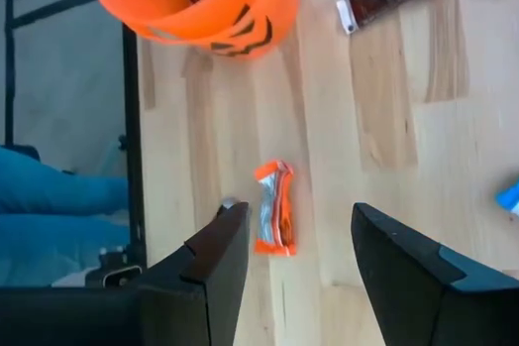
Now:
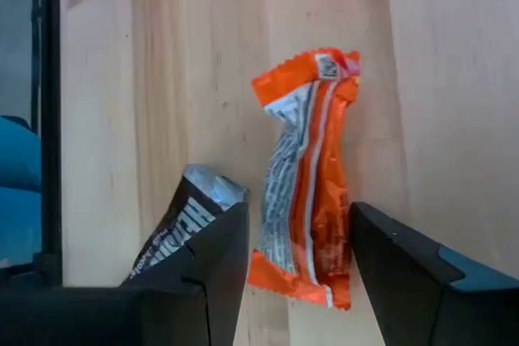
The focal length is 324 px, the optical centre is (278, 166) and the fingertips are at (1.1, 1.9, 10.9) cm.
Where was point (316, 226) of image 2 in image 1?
[281, 225]
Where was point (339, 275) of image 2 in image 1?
[290, 242]
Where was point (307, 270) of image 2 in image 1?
[278, 241]
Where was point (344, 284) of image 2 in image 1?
[292, 245]
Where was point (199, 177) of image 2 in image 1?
[229, 205]
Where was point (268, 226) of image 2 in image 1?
[263, 225]
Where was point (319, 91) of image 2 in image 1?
[279, 175]
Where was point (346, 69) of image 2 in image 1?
[287, 169]
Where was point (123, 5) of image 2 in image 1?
[182, 115]
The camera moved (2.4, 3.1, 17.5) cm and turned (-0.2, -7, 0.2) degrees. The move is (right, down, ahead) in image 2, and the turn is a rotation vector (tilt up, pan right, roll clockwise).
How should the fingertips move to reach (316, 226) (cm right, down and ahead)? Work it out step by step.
Same point in image 1: (281, 225)
Lens distortion: small
With the camera's turn undone = (281, 225) rotated by (0.2, 7, -0.2) degrees = (321, 224)
Parallax in x = 321 - 316 = 5 px, too small to triangulate
Estimated depth: about 9.6 cm
Right of the camera = (x - centre x) * depth / focal length = (316 - 278) * 9.6 / 324 = 1.1 cm
Down from the camera = (y - centre y) * depth / focal length = (226 - 166) * 9.6 / 324 = 1.8 cm
Offset = (right, down, depth) - fingertips = (1.1, 1.8, 9.6) - (1.1, 1.9, 10.9) = (0.0, -0.1, -1.3) cm
Between the fingers? yes
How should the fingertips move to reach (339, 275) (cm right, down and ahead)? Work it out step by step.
Same point in image 1: (290, 242)
Lens distortion: small, but the point shifts too little to triangulate reliably
Estimated depth: about 9.8 cm
Right of the camera = (x - centre x) * depth / focal length = (339 - 278) * 9.8 / 324 = 1.8 cm
Down from the camera = (y - centre y) * depth / focal length = (275 - 166) * 9.8 / 324 = 3.3 cm
Offset = (right, down, depth) - fingertips = (1.8, 3.3, 9.8) - (1.1, 1.9, 10.9) = (0.7, 1.4, -1.1) cm
Between the fingers? yes
